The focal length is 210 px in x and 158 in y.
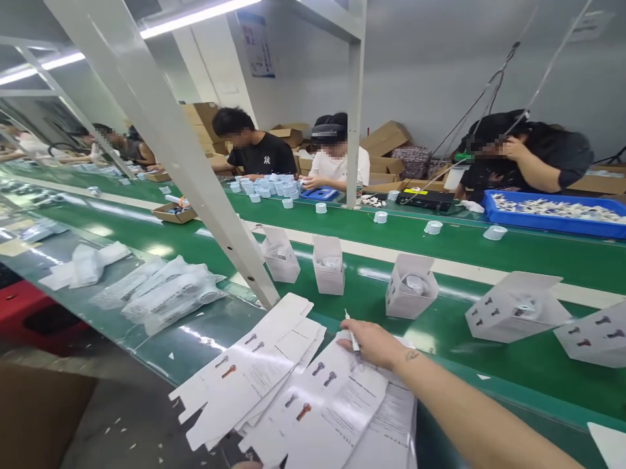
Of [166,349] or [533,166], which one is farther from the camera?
[533,166]

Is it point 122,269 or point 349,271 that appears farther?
point 122,269

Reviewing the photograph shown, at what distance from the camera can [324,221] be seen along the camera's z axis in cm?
106.6

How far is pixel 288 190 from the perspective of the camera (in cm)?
116.9

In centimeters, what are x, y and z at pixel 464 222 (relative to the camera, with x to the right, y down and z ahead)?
(65.7, -7.0, 88.5)

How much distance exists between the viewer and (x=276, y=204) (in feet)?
3.906

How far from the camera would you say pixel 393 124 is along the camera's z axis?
2846 mm

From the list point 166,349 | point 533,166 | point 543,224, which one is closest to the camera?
point 166,349

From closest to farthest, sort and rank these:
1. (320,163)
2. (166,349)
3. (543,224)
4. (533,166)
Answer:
1. (166,349)
2. (543,224)
3. (533,166)
4. (320,163)

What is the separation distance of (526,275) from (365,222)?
63.6cm

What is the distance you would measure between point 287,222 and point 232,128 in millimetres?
864

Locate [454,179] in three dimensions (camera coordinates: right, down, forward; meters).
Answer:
(0.634, -0.325, 0.914)

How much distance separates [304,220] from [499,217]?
851 millimetres

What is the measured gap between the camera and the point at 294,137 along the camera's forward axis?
3.136 meters

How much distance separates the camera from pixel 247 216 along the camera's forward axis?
1.348 meters

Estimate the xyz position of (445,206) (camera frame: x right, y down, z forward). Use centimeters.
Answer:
(64.0, -18.2, 98.5)

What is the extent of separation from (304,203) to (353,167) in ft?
1.186

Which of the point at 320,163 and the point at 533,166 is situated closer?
the point at 533,166

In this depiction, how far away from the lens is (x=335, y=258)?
51.6 cm

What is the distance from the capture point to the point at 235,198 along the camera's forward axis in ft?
4.582

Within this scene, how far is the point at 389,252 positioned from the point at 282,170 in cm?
120.0

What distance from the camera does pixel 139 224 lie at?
1300 mm

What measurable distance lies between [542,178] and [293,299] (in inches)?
48.60
